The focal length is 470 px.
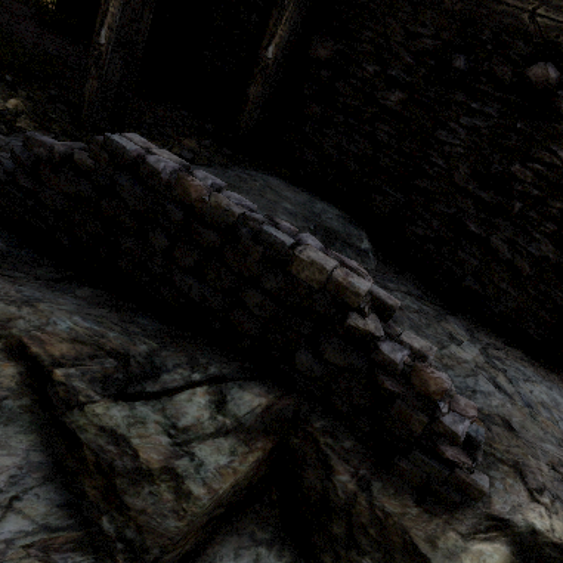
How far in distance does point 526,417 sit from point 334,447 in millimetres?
1846

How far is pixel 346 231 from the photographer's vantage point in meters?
5.33

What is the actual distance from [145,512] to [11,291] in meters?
1.40

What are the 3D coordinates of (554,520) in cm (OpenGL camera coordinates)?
(166, -146, -256)

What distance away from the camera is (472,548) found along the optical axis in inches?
92.7

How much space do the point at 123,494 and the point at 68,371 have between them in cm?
62

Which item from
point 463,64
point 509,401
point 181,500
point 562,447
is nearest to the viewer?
point 181,500

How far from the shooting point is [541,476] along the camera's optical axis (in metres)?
2.81

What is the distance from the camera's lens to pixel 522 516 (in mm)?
2527

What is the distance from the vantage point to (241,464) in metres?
2.33

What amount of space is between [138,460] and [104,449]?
0.57 ft

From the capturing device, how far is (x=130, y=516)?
2.13 m

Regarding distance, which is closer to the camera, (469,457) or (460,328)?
(469,457)

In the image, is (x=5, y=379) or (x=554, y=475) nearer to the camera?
(x=5, y=379)

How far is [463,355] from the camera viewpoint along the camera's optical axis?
13.0ft

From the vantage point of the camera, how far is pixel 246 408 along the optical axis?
253 cm

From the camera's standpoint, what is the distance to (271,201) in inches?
205

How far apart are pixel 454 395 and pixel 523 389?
5.72 feet

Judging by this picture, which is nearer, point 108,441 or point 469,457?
point 108,441

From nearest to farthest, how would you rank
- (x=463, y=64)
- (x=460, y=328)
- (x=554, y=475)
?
(x=554, y=475) < (x=460, y=328) < (x=463, y=64)

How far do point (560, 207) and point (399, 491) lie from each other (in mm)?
3441

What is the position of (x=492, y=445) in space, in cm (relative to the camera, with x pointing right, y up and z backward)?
(146, -113, -299)

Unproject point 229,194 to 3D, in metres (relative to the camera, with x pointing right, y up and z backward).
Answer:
(-0.27, 0.48, -2.83)
